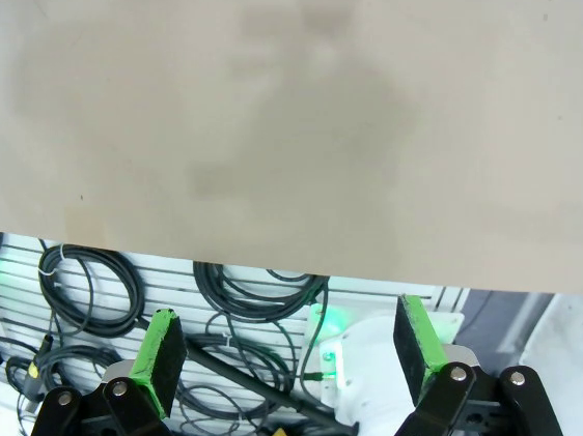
- pixel (341, 18) camera depth (millimetres): 240
- pixel (499, 138) depth (millimetres): 275
- distance from camera to pixel (116, 241) (millimetres): 322
